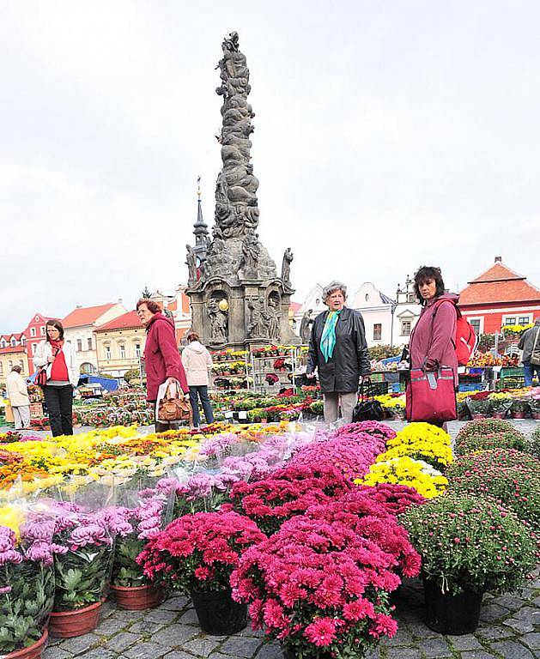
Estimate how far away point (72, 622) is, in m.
3.055
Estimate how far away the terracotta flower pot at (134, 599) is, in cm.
338.3
